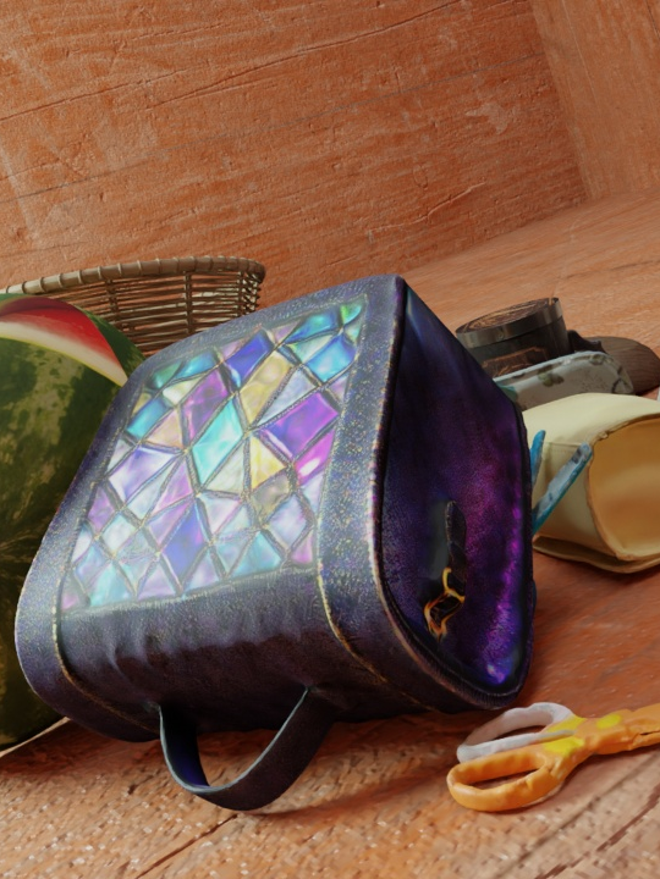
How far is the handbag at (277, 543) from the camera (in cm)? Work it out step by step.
Opposite edges: (271, 306), (267, 803)
Physical size: about 22.7 cm
Apparent size = sqrt((271 - 267)^2 + (803 - 306)^2) = 497 px
Focal length: about 1120 px
Distance from the camera = focal length * physical size / apparent size = 1120 * 22.7 / 497 = 51.2 cm
